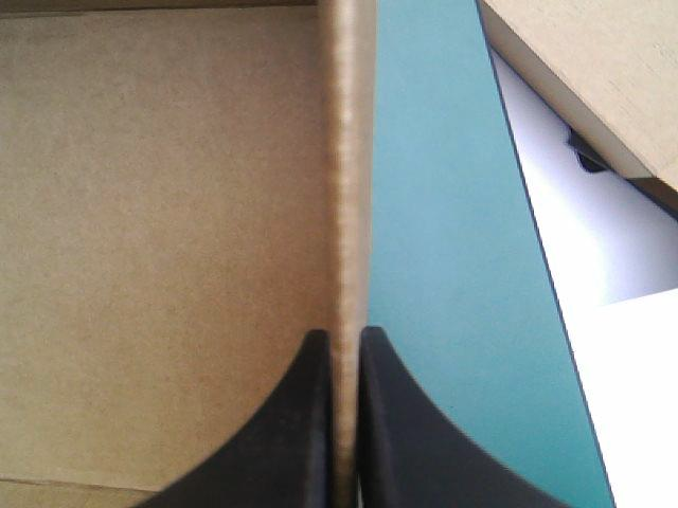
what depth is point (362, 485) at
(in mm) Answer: 93 mm
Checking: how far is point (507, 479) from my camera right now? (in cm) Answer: 6.6 cm
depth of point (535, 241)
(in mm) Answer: 315 mm
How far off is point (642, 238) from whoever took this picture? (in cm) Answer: 34.7 cm
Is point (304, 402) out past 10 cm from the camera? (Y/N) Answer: N
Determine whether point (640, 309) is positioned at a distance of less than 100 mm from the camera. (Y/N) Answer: N
